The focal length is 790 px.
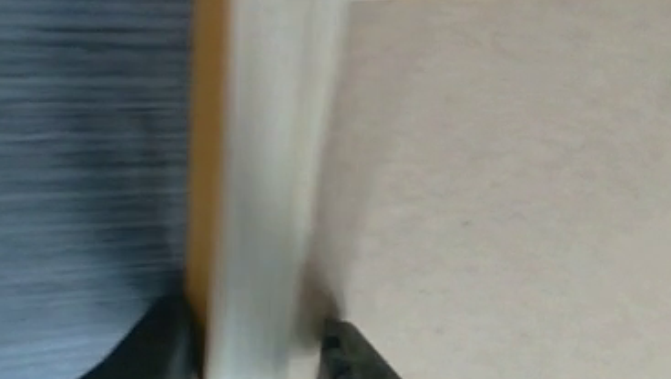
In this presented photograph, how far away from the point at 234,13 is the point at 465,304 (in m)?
0.094

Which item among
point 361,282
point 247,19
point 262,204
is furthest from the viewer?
point 361,282

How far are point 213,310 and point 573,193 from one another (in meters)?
0.076

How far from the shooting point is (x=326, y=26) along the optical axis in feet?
0.361

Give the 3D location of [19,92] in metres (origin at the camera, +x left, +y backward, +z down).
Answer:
(0.044, -0.108, -0.014)

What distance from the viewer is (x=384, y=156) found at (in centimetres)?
13.8

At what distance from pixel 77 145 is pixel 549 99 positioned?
0.080 meters

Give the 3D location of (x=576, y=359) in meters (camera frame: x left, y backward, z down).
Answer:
(-0.060, -0.201, 0.043)

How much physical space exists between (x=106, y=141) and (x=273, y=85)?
0.090 feet

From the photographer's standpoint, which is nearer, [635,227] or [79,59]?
[79,59]

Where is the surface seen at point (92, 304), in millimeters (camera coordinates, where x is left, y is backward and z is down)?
(44, -139, 21)

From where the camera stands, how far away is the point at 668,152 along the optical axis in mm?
162

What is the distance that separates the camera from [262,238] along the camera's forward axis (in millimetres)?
128

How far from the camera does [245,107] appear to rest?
11.1 centimetres

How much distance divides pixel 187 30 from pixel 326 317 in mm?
69

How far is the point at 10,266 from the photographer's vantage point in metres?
0.127

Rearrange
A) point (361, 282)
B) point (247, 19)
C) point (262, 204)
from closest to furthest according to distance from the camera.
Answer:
point (247, 19), point (262, 204), point (361, 282)

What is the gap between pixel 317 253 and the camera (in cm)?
14.6

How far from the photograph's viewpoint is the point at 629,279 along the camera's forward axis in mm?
186

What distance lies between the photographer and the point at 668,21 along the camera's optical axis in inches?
5.51

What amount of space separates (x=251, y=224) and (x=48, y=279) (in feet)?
0.123

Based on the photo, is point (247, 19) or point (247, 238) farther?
point (247, 238)

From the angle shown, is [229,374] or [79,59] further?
[229,374]
